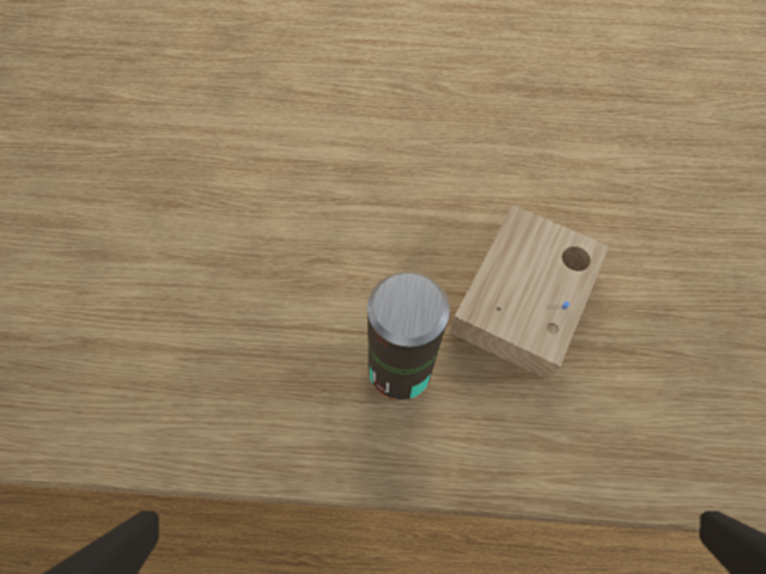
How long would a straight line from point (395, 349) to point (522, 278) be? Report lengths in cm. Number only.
17
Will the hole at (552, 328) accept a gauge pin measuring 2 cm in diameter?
nope
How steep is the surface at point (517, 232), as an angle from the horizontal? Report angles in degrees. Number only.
0
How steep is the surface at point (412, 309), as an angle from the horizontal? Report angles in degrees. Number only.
0
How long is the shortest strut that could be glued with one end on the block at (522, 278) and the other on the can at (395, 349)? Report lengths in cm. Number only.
3
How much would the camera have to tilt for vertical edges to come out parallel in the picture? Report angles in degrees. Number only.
64
